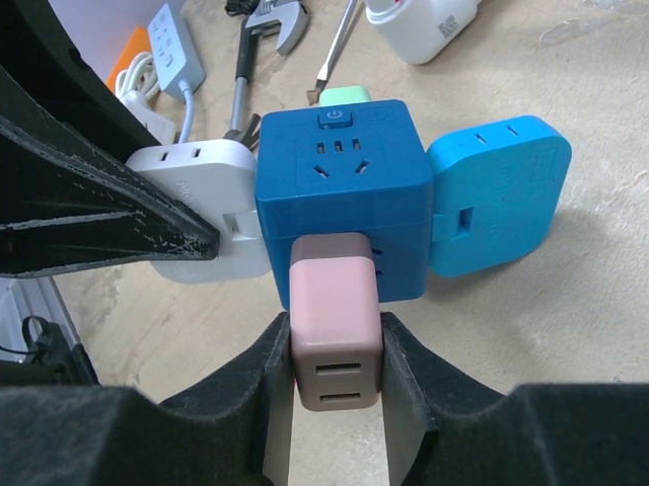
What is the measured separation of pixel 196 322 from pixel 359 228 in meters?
0.233

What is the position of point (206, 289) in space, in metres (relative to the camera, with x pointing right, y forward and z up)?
(-0.091, 0.345, -0.036)

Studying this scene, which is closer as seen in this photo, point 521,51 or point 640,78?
point 640,78

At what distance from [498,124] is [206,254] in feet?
0.405

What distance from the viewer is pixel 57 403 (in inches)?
1.35

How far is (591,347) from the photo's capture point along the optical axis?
168 millimetres

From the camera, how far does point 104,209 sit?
16.1cm

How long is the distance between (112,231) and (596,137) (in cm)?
21.0

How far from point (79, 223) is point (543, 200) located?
177 mm

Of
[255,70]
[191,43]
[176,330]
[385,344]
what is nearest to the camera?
[385,344]

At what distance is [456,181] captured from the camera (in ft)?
0.503

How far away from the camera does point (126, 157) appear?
0.178m

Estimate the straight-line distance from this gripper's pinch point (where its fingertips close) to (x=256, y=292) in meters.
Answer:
0.168

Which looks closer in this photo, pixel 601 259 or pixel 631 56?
pixel 601 259

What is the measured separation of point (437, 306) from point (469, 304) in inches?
0.64

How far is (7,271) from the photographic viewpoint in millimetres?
164

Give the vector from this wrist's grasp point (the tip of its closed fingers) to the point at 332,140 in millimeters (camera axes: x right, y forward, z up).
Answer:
(-2, 9, 65)

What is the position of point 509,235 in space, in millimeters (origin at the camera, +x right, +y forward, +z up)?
(77, 179, 3)

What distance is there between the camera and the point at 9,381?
38.4cm

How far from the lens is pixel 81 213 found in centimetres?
16.0

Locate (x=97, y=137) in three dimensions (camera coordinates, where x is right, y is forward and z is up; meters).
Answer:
(-0.086, 0.171, 0.040)

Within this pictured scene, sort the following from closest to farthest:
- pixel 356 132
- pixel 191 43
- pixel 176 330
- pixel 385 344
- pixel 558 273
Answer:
pixel 385 344 → pixel 356 132 → pixel 558 273 → pixel 176 330 → pixel 191 43

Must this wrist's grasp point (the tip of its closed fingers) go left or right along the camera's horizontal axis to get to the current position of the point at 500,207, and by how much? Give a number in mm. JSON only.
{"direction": "right", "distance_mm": 63}

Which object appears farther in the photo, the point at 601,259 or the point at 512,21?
the point at 512,21

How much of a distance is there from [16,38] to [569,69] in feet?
0.762

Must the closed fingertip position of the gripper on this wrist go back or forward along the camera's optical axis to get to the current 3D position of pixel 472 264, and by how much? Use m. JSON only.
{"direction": "forward", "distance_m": 0.039}

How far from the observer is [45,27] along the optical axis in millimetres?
152
